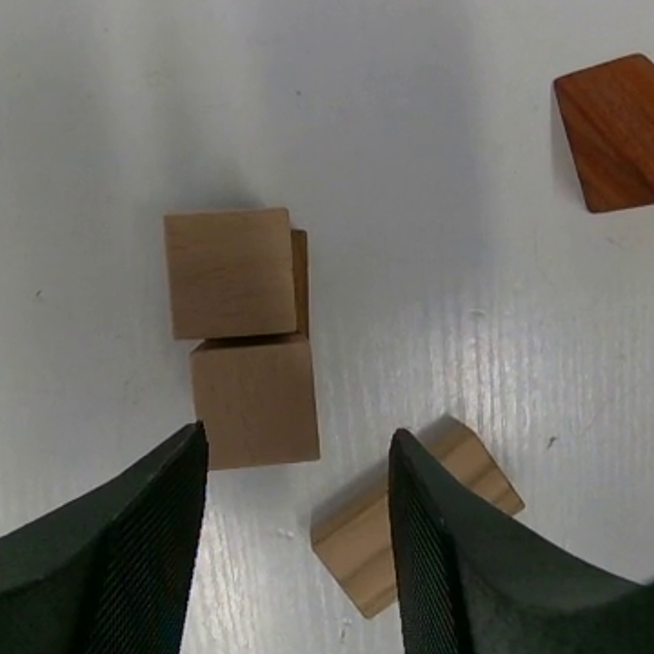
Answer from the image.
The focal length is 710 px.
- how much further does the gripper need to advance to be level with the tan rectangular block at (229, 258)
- 1.8 inches.
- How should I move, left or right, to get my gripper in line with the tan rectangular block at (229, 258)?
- Left.
